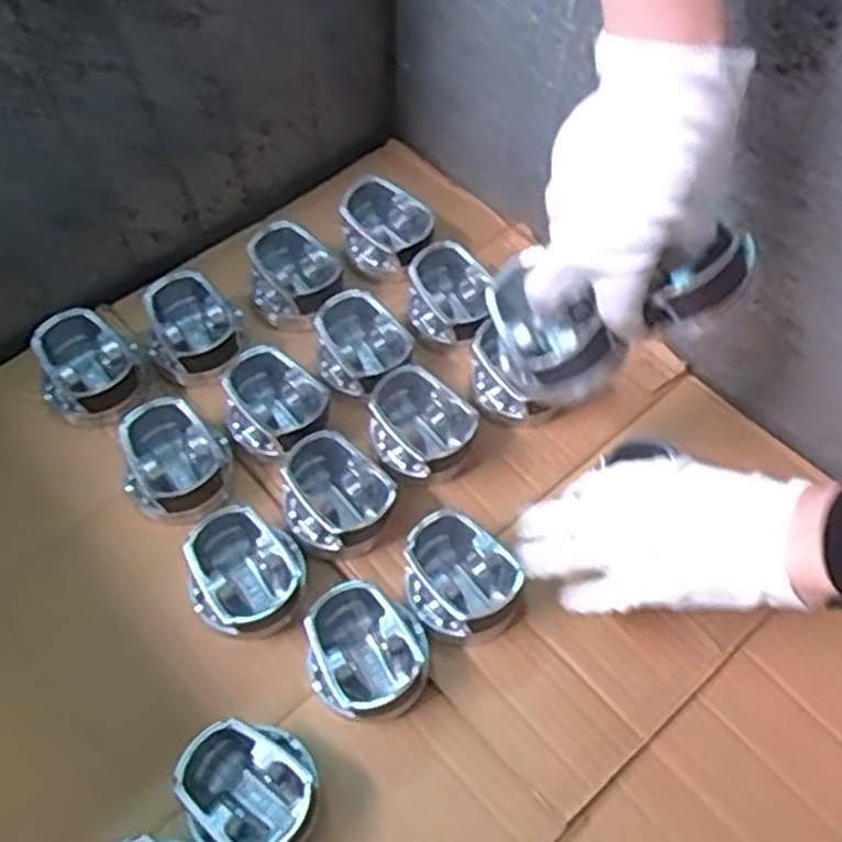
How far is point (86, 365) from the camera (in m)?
0.599
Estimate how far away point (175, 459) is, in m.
0.559
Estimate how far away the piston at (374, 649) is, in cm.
52.1
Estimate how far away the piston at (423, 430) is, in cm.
61.2
